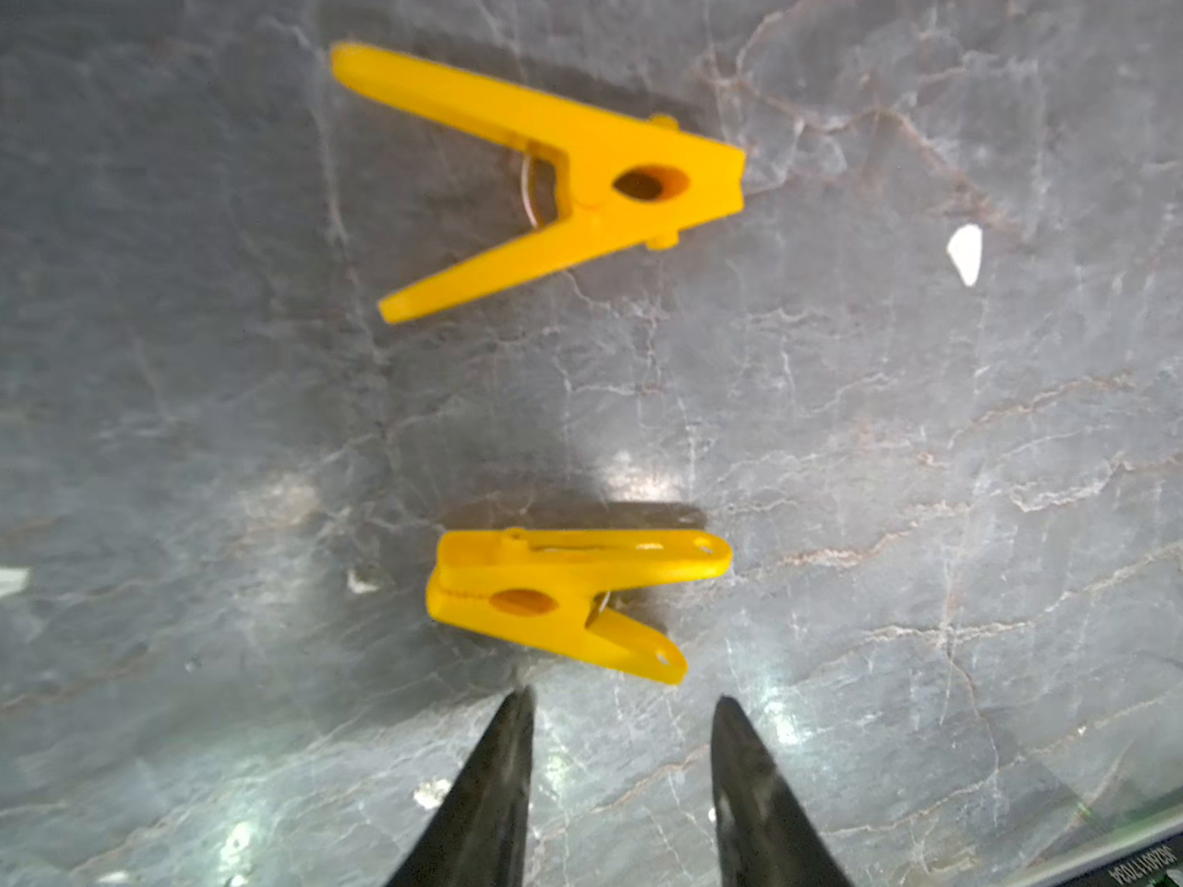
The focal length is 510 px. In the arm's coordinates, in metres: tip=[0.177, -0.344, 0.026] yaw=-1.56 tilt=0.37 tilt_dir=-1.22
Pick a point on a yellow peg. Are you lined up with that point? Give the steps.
Yellow peg: pixel (522, 587)
Spot straight below the gripper: (593, 657)
Gap right in the picture ≈ -0.015 m
Gap up in the picture ≈ 0.028 m
Picture right, in the arm's axes = (cos(yaw), sin(yaw)) = (cos(-1.56), sin(-1.56)) = (0.011, -1.000)
Picture up, in the arm's axes = (-sin(yaw), cos(yaw)) = (1.000, 0.011)
Move = gap right * picture right + gap up * picture up = -0.015 * (0.011, -1.000) + 0.028 * (1.000, 0.011) = (0.028, 0.015) m
New position = tip + move = (0.177, -0.344) + (0.028, 0.015) = (0.205, -0.329) m
Distance to move = sqrt(0.028^2 + 0.015^2) = 0.032 m
Lined up (within 0.02 m)? 0.032 >= 0.02, so no
